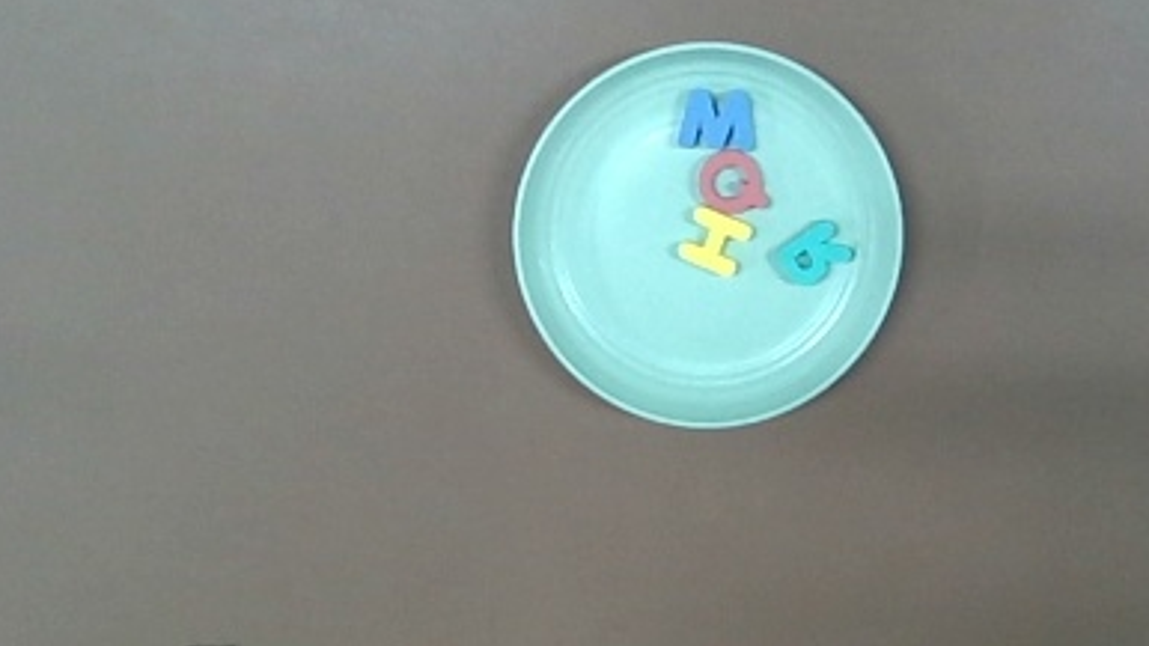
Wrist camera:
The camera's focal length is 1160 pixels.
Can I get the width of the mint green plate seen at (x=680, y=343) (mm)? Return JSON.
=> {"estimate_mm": 199}
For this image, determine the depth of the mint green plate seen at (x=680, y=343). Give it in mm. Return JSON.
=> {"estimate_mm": 625}
